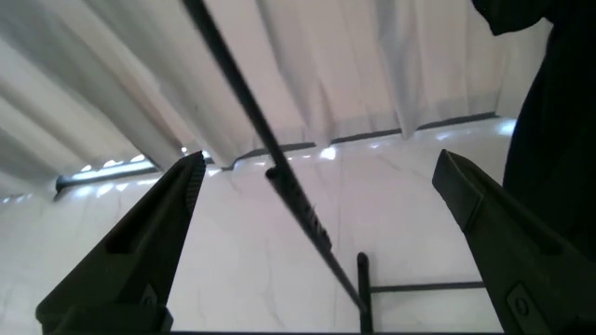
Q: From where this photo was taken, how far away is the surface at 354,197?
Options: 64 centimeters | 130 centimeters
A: 130 centimeters
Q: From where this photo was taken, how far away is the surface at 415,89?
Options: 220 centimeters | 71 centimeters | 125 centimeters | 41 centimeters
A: 125 centimeters
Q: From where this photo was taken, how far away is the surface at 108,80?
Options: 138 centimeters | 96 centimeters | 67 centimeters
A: 138 centimeters
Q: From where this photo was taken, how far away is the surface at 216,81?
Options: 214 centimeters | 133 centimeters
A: 133 centimeters
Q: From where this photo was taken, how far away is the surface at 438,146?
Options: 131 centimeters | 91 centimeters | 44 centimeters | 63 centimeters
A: 131 centimeters
